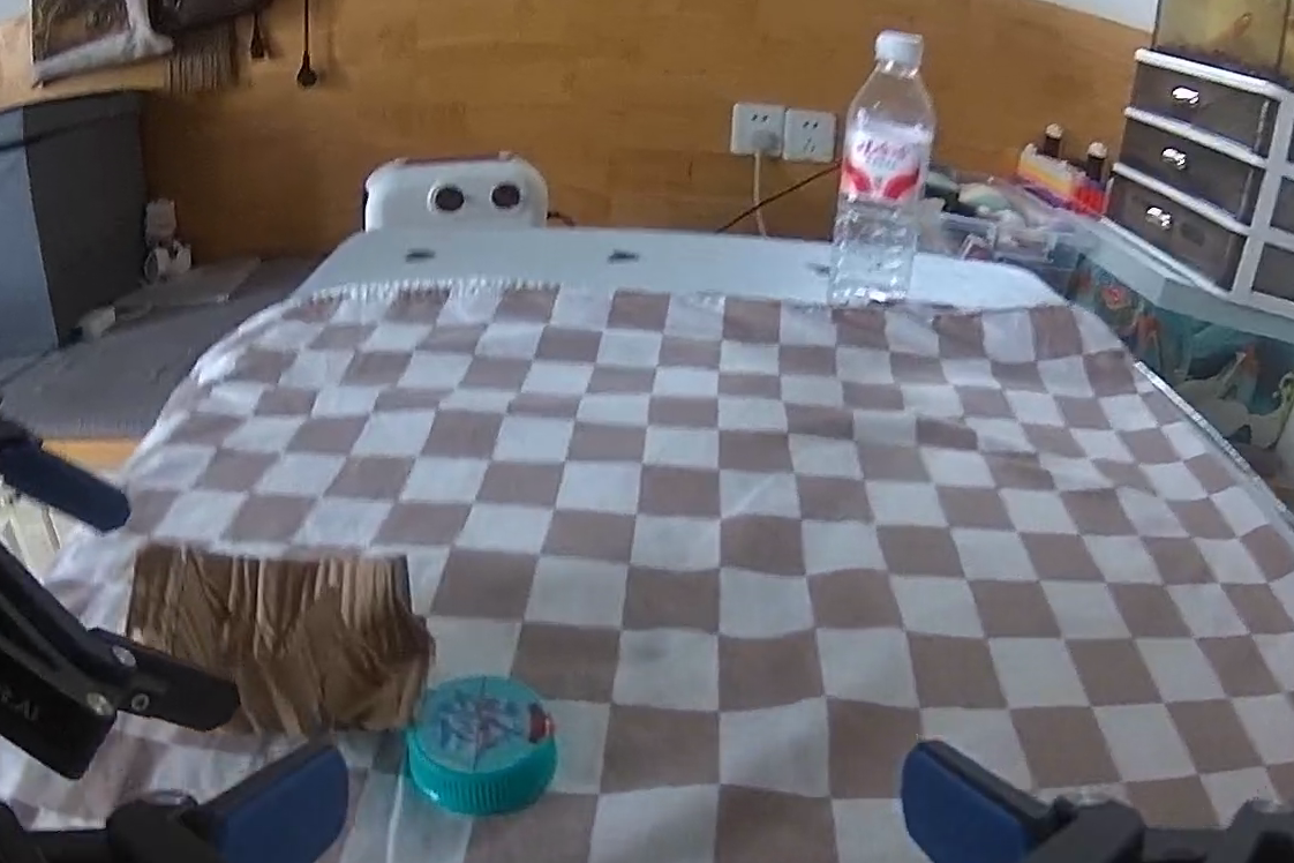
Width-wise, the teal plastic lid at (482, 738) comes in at 4.6 centimetres.
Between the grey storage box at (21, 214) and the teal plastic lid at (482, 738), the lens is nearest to the teal plastic lid.
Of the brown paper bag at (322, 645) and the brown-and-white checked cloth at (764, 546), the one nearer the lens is the brown paper bag.
